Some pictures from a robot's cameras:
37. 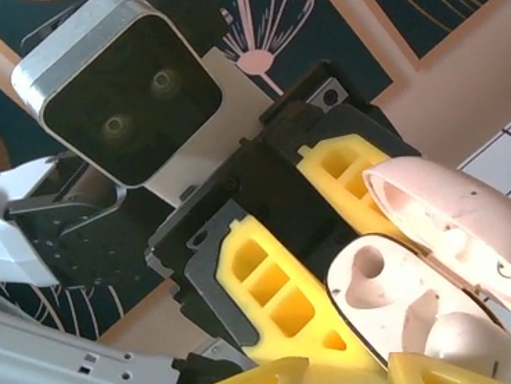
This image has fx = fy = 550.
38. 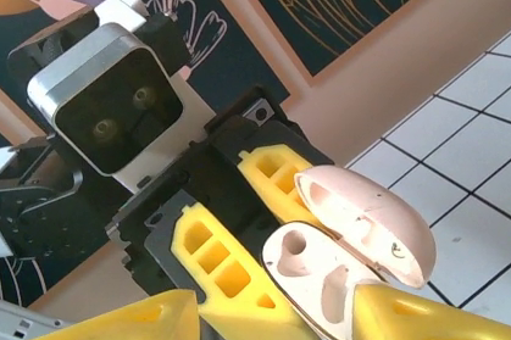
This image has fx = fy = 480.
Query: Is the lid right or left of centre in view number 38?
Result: right
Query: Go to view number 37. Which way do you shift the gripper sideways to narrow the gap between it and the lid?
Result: right
